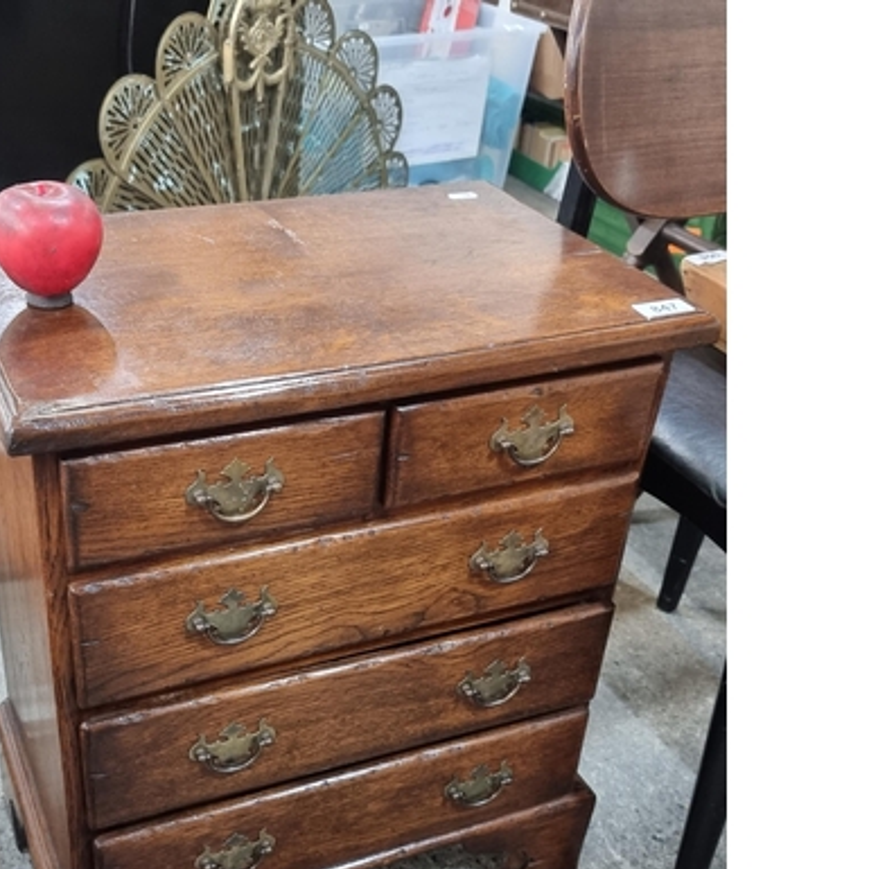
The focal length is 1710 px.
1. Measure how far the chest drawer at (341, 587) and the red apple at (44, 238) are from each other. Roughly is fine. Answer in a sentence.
The direct distance between the chest drawer at (341, 587) and the red apple at (44, 238) works out to 316 millimetres.
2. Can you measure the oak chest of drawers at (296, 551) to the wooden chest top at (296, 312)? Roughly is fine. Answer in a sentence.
Between the oak chest of drawers at (296, 551) and the wooden chest top at (296, 312), the distance is 162 millimetres.
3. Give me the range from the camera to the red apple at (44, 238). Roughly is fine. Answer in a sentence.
From the lens, the red apple at (44, 238) is about 1088 millimetres away.
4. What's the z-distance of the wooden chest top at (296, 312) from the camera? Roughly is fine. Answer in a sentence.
The camera depth at the wooden chest top at (296, 312) is 1163 millimetres.
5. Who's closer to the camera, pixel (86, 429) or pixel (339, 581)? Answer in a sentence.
From the camera's viewpoint, the closer of pixel (86, 429) and pixel (339, 581) is pixel (86, 429).
